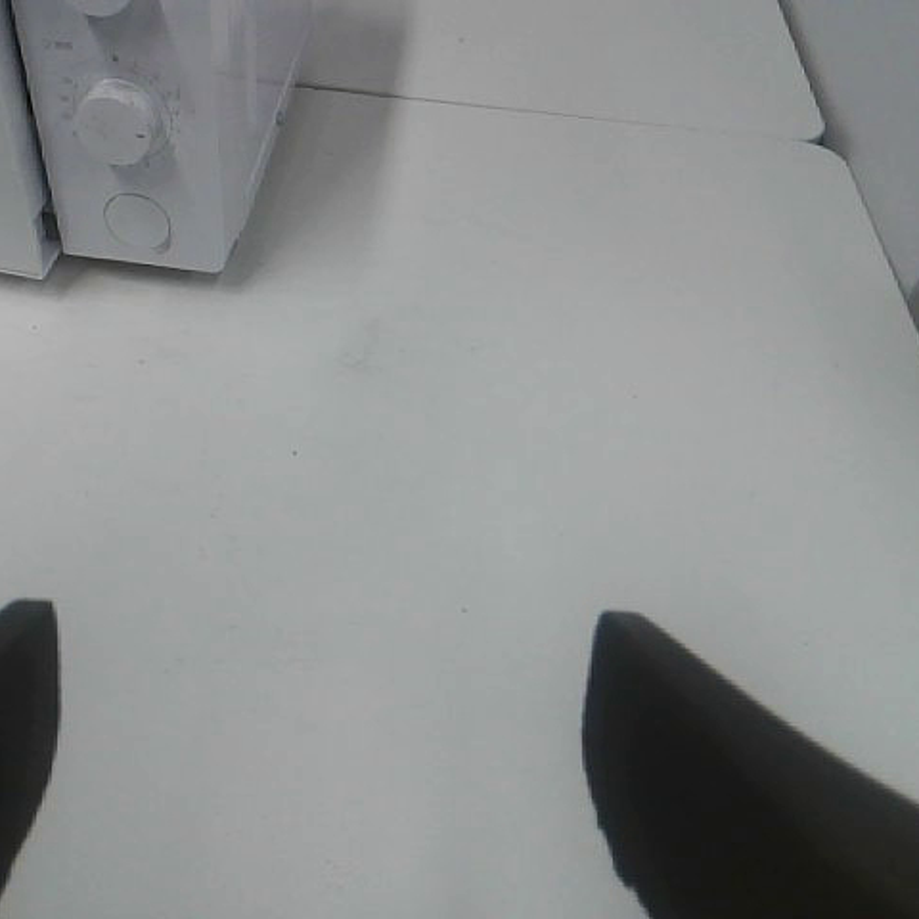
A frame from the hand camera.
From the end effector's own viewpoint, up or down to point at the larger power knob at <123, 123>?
The gripper should go up.
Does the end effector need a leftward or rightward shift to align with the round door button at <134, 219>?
Should be left.
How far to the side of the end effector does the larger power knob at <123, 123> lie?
For the larger power knob at <123, 123>: 0.091 m to the left.
